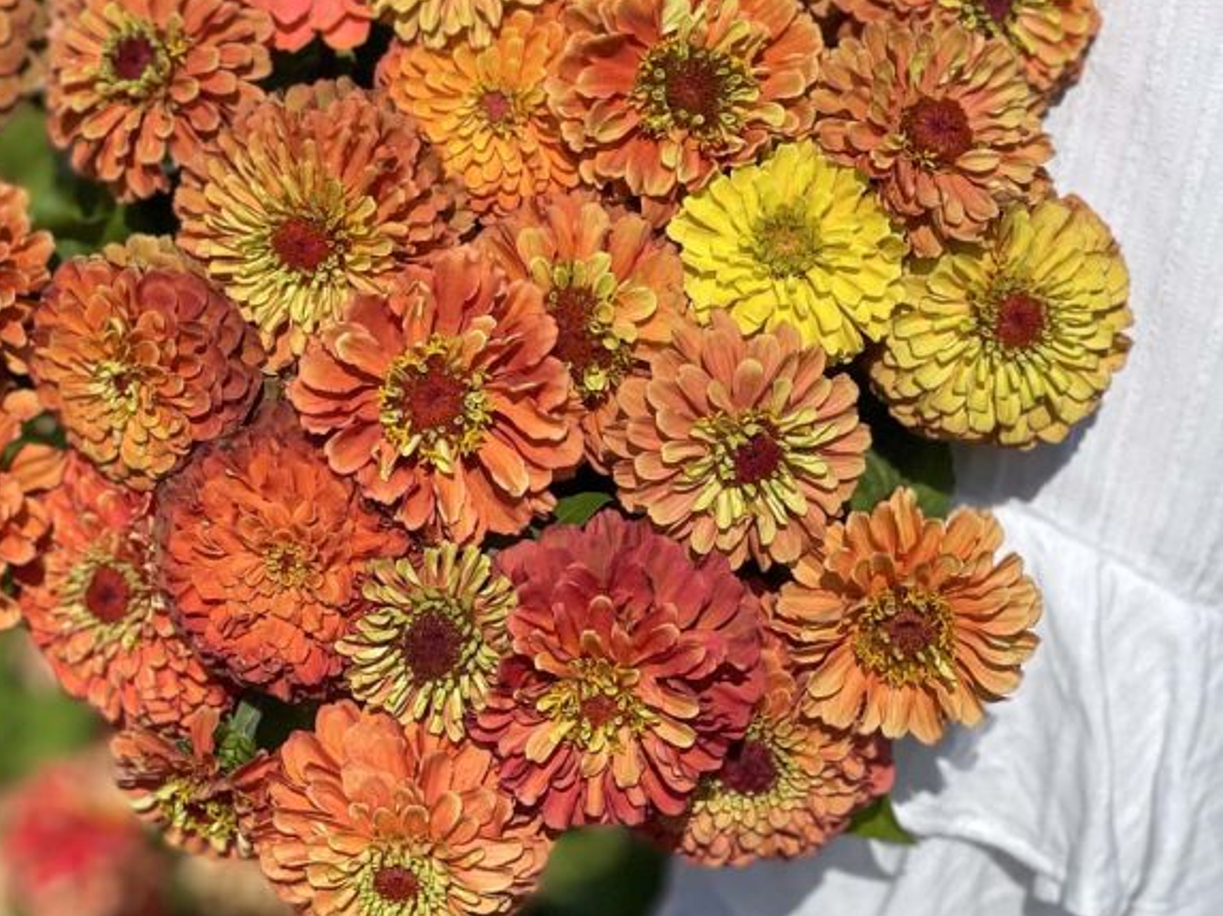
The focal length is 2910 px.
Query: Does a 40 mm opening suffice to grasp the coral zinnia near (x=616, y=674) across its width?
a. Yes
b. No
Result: b. No
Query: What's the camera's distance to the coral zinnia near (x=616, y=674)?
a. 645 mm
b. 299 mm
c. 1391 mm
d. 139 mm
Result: a. 645 mm
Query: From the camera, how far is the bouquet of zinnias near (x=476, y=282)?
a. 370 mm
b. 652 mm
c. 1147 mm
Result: b. 652 mm
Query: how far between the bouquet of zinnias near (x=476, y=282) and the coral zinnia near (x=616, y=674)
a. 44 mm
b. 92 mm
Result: b. 92 mm
